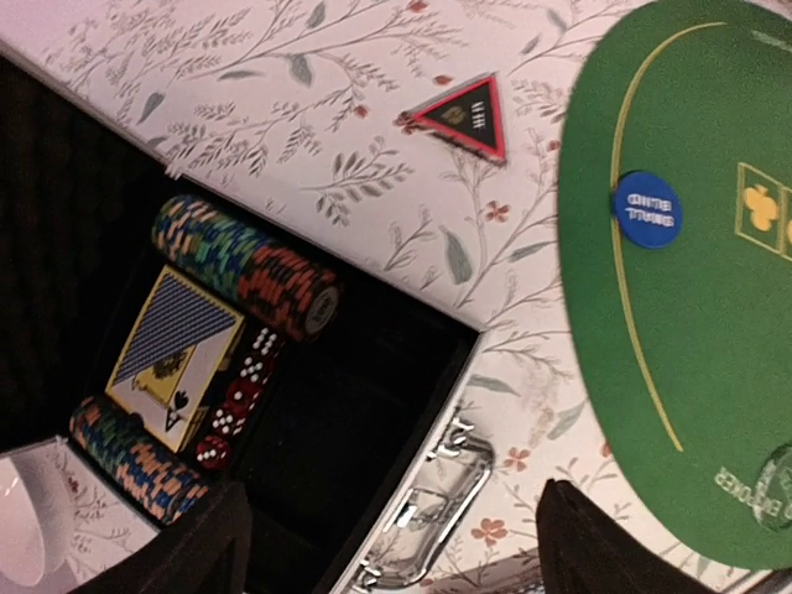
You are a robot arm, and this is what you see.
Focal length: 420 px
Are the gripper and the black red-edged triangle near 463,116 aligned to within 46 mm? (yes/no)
No
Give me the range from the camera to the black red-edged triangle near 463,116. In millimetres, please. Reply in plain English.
The black red-edged triangle near 463,116 lies at roughly 234 mm from the camera.
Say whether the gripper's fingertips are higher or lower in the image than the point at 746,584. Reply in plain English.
In the image, the gripper's fingertips appear higher than the point at 746,584.
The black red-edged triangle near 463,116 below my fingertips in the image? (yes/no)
No.
